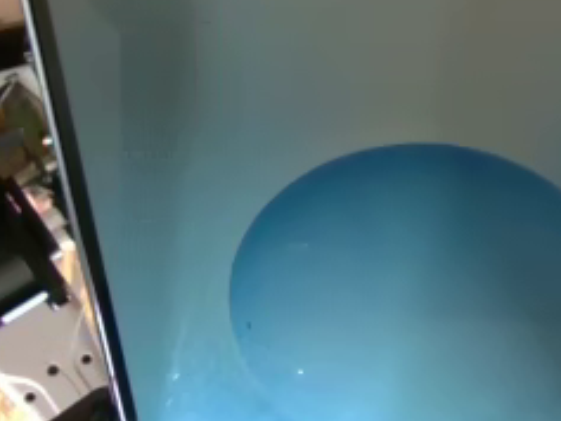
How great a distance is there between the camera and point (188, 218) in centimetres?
8.2

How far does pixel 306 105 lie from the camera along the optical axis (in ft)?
0.241

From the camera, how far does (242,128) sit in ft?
0.249

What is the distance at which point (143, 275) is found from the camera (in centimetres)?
8.6

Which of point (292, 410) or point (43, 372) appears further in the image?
point (43, 372)

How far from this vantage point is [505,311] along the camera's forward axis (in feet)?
0.263

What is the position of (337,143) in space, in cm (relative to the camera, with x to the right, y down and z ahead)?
(0.6, -0.7, 7.5)

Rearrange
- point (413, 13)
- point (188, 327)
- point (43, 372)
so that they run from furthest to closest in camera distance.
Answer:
1. point (43, 372)
2. point (188, 327)
3. point (413, 13)

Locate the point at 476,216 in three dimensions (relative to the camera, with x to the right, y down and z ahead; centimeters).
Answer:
(2.0, 0.1, 7.6)

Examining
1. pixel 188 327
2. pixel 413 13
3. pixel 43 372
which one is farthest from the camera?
pixel 43 372

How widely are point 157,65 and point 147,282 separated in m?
0.025

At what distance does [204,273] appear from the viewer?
0.279 feet

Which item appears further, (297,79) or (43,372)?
(43,372)

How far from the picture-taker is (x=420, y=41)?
6.8cm

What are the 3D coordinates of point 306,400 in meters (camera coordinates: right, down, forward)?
(0.003, 0.022, 0.091)

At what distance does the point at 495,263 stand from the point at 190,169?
0.107 ft

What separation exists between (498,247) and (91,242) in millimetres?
42

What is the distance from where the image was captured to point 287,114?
7.4 centimetres

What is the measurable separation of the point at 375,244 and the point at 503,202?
0.014 metres

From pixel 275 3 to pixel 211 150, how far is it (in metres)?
0.016

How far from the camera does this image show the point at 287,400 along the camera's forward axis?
0.300 feet

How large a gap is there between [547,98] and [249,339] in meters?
0.042
